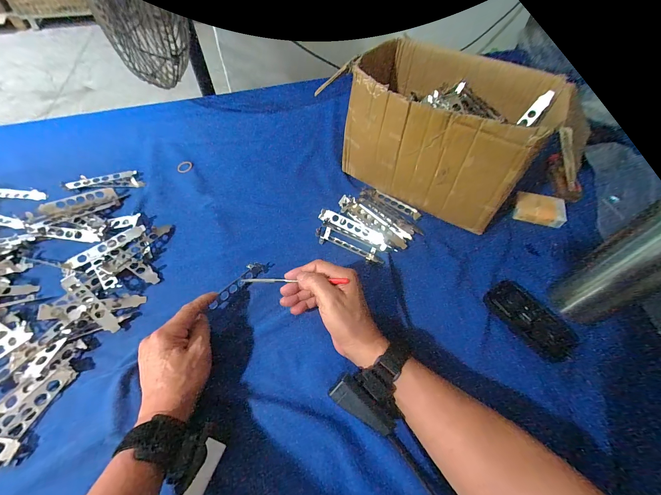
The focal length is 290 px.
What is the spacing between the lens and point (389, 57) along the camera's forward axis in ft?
1.792

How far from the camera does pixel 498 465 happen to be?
25.0cm

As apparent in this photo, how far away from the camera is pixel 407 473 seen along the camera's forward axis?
11.30 inches

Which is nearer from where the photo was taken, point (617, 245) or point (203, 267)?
point (617, 245)

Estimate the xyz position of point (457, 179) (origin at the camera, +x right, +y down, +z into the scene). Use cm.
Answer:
(19.3, -10.3, 43.1)

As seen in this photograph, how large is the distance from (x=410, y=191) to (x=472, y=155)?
0.407ft

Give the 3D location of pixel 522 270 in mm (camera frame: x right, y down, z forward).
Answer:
(318, 38, 473)

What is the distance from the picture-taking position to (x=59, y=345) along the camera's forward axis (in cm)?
36.1

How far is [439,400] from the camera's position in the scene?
285 millimetres

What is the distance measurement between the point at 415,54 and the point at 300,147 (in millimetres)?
283

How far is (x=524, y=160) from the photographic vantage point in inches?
14.45

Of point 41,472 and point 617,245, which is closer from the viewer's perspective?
point 41,472

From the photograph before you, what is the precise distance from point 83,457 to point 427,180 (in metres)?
0.552

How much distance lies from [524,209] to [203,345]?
55.3 cm

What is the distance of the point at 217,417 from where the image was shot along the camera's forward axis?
319 mm

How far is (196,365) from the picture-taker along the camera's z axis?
1.016ft

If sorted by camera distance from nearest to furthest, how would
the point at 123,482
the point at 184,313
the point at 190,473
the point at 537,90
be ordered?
the point at 123,482 → the point at 190,473 → the point at 184,313 → the point at 537,90

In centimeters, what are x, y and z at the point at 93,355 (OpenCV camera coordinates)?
(-30.4, 13.8, 36.6)

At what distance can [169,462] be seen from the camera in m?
0.267

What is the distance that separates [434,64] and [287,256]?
1.442 ft

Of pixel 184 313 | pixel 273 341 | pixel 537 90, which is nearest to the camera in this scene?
pixel 184 313

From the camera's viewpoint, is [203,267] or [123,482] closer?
[123,482]

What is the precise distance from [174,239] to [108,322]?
15.2cm
